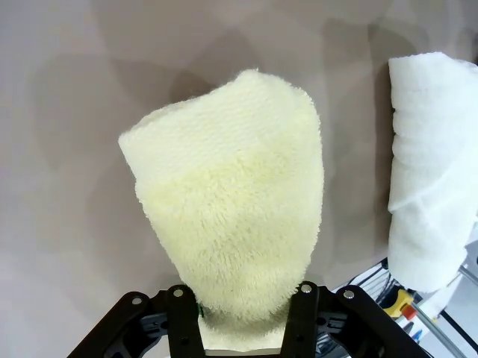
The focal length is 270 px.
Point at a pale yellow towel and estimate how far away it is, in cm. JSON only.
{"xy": [231, 216], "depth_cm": 9.3}
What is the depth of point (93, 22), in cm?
10.6
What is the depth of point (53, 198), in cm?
13.3
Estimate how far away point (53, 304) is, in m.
0.158
